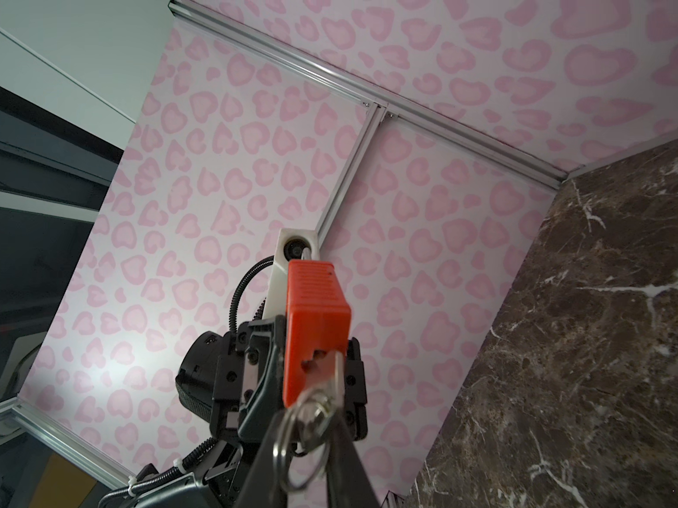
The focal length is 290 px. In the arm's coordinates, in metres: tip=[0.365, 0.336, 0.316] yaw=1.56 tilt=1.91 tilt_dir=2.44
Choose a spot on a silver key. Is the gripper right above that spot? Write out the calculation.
Silver key: at (326, 392)
Spot straight below the gripper: right of the image
Error right in the image ≈ 0.013 m, after correcting for the viewing angle (in raw pixels, the point is left of the landing spot)
Error up in the image ≈ -0.008 m
Image right, in the arm's axes = (cos(yaw), sin(yaw)) = (cos(1.56), sin(1.56)) = (0.011, 1.000)
Image up, in the arm's axes = (-sin(yaw), cos(yaw)) = (-1.000, 0.011)
Move = error right · image right + error up · image up = 0.013 · (0.011, 1.000) + (-0.008) · (-1.000, 0.011) = (0.008, 0.013) m
Goal = tip + move = (0.365, 0.336) + (0.008, 0.013) = (0.373, 0.349) m
Length of the move = √(0.008² + 0.013²) = 0.015 m
Lined up (within 0.02 m)? 0.015 < 0.02, so yes
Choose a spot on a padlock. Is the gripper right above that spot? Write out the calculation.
Padlock: at (315, 316)
Spot straight below the gripper: right of the image
Error right in the image ≈ 0.031 m, after correcting for the viewing angle (in raw pixels, the point is left of the landing spot)
Error up in the image ≈ -0.012 m
Image right, in the arm's axes = (cos(yaw), sin(yaw)) = (cos(1.56), sin(1.56)) = (0.011, 1.000)
Image up, in the arm's axes = (-sin(yaw), cos(yaw)) = (-1.000, 0.011)
Move = error right · image right + error up · image up = 0.031 · (0.011, 1.000) + (-0.012) · (-1.000, 0.011) = (0.012, 0.031) m
Goal = tip + move = (0.365, 0.336) + (0.012, 0.031) = (0.377, 0.367) m
Length of the move = √(0.012² + 0.031²) = 0.033 m
Lined up (within 0.02 m)? 0.033 ≥ 0.02, so no
